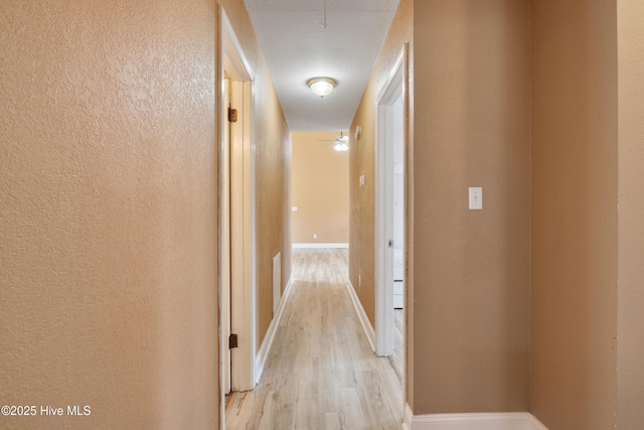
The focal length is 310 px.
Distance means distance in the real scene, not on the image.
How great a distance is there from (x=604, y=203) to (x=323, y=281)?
434 centimetres

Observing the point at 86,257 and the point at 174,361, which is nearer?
the point at 86,257

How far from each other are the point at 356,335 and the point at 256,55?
8.45 ft

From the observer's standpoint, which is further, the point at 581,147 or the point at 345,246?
the point at 345,246

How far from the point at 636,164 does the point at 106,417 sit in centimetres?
180

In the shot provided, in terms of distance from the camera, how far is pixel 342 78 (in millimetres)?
3010

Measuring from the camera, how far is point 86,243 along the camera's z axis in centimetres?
63

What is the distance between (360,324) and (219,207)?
2.37 m

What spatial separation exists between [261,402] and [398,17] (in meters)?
2.56

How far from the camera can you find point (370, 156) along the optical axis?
2.99 metres

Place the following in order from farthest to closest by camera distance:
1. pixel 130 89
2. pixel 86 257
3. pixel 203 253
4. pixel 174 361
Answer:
pixel 203 253
pixel 174 361
pixel 130 89
pixel 86 257

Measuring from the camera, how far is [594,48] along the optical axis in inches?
48.0

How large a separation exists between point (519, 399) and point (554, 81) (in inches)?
62.8

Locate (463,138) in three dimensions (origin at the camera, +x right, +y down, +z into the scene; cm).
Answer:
(73, -40, 161)

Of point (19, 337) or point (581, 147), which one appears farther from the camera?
point (581, 147)

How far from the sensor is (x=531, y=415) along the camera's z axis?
1612mm

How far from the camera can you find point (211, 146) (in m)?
1.36

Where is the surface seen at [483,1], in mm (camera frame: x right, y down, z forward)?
(832, -1099, 1605)

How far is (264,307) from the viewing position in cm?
254

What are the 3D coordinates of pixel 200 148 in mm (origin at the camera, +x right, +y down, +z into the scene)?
(-479, -262, 1229)

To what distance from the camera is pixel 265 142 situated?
8.71ft

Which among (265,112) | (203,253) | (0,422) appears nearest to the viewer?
(0,422)

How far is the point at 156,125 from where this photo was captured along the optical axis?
88 cm
